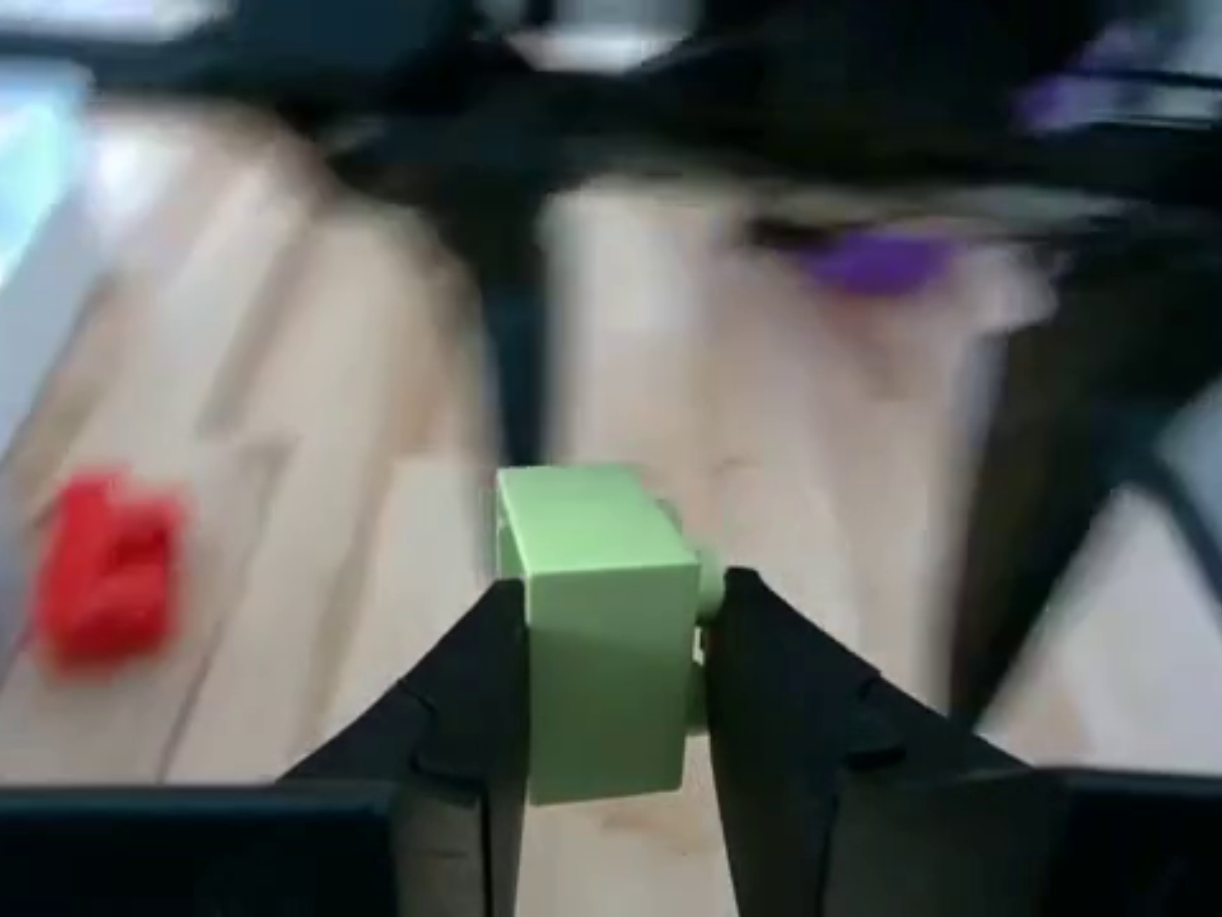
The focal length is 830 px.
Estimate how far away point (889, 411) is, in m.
0.379
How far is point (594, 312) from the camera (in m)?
0.420
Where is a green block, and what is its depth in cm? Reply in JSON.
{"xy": [596, 625], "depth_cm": 8.9}
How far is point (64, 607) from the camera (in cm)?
25.4
